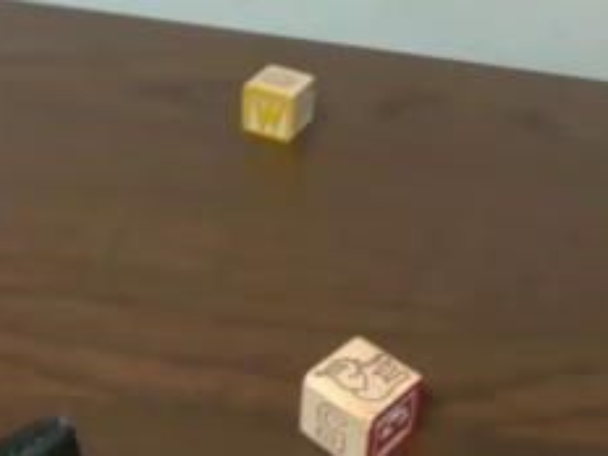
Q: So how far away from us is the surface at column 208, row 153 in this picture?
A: 47.8 cm
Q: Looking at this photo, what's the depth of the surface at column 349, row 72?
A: 57.6 cm
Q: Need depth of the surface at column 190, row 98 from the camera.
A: 52.9 cm
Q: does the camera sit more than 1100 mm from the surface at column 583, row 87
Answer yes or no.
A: no
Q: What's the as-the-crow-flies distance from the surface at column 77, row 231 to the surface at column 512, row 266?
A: 20.2 cm
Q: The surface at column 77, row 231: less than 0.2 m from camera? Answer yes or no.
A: no
